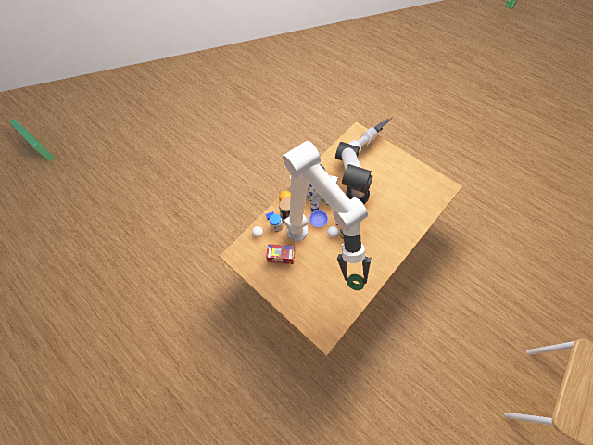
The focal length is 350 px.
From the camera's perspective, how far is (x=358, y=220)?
1167 mm

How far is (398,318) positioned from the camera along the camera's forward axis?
213.8 cm

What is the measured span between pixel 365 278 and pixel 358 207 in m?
0.310

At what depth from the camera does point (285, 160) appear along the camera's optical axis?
106.5 centimetres

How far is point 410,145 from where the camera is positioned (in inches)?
106.13

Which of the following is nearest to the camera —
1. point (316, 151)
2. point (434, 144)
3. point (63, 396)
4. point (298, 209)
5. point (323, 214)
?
point (316, 151)

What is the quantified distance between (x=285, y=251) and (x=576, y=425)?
4.740 ft

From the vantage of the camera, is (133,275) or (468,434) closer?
(468,434)

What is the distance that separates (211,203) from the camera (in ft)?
8.468

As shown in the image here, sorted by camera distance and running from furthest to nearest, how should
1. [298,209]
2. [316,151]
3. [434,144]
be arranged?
[434,144] → [298,209] → [316,151]

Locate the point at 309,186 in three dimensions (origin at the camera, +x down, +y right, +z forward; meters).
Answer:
(-0.178, 0.062, 1.719)

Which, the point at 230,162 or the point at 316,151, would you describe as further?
the point at 230,162

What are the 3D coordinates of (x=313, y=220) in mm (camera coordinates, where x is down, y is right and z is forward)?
(-12, 89, 1792)

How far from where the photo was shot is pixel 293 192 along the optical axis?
1.262m

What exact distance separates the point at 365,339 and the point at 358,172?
3.719 ft

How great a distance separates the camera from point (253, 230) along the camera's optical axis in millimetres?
1738

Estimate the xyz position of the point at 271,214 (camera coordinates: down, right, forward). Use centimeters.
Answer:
(-4.1, -12.8, 180.0)

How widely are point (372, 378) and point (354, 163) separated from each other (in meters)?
1.268

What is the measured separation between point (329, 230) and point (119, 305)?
5.048 feet

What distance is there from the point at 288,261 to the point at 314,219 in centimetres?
27.4

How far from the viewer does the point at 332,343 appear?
1530 mm

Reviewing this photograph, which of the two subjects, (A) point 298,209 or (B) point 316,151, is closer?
(B) point 316,151

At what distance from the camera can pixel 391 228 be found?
5.741 ft
